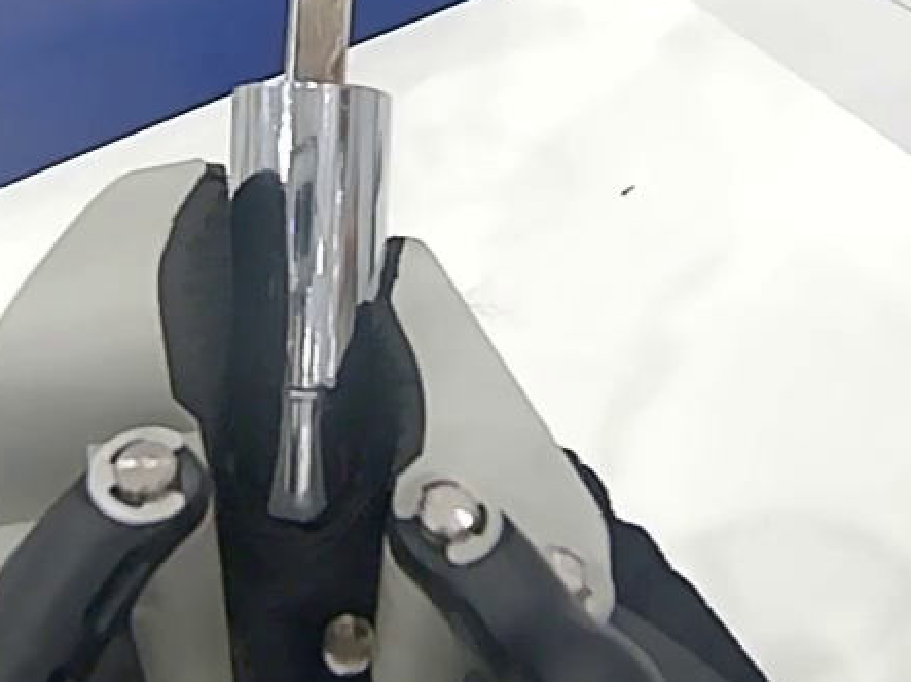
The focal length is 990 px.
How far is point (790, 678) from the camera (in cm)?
26.4
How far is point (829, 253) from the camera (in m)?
0.368
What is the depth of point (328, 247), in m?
0.108
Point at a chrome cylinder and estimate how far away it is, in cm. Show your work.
Position in the image: (307, 134)
Endpoints: (291, 518), (312, 83)
Size in pixels = √((312 - 291)² + (518 - 83)²) = 436 px
Real size ≈ 4.7 cm
Depth = focal length × real size / size in pixels = 990 × 4.7 / 436 = 10.7 cm
